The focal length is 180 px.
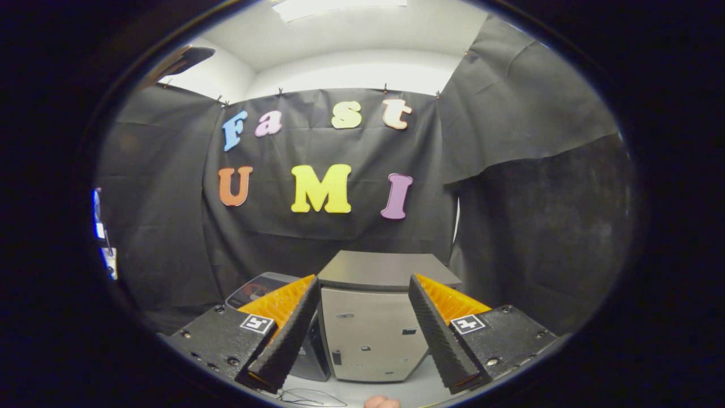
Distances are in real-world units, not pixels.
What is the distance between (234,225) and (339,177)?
2.867ft

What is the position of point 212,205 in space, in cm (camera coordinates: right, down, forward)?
(-119.6, 0.1, 101.8)

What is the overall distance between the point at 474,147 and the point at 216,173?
1747 mm

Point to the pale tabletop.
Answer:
(419, 391)

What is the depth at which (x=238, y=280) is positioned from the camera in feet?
3.448

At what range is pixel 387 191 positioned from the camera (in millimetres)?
1044

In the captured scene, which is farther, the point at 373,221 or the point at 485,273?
the point at 373,221

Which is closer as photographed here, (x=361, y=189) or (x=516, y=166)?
(x=516, y=166)

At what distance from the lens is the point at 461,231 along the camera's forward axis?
2.977 ft

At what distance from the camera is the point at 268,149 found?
3.507 ft

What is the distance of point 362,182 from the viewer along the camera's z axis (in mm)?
1042

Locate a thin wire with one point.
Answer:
(311,398)

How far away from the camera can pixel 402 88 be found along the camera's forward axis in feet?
3.579

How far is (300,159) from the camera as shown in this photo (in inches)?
41.00

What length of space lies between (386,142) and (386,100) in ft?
1.379

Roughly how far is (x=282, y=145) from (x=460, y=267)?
4.530 feet

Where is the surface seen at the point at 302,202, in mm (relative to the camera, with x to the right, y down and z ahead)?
(-387, -26, 1031)

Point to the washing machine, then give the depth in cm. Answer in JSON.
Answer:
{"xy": [373, 323], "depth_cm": 41.5}

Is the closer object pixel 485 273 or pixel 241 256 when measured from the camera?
pixel 485 273

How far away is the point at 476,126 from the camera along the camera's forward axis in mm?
642
